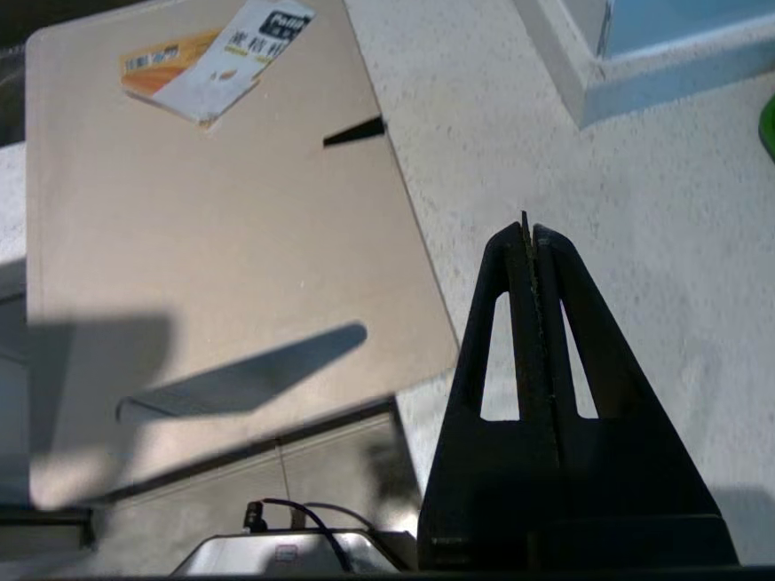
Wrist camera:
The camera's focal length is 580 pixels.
- 10 centimetres wide hole, the cutting board near column 239, row 311 pass or not
- no
- Looking at this photo, what's the depth of the cutting board near column 239, row 311? Don't use digits.
- thirty-seven centimetres
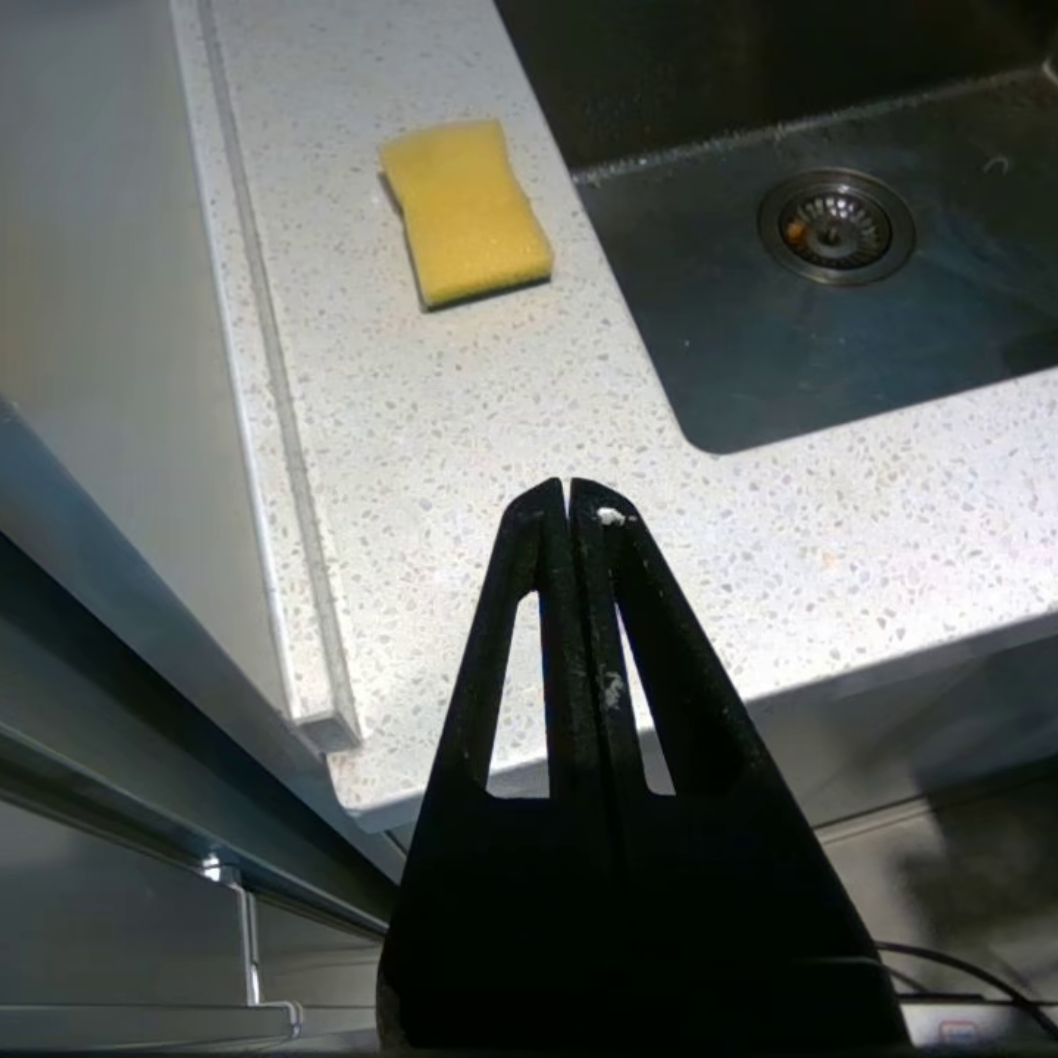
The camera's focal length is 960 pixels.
- 8 centimetres wide hole, the yellow sponge near column 473, row 232 pass or not
- yes
- Looking at this photo, what's the depth of the yellow sponge near column 473, row 232? Don't use digits.
- forty-two centimetres
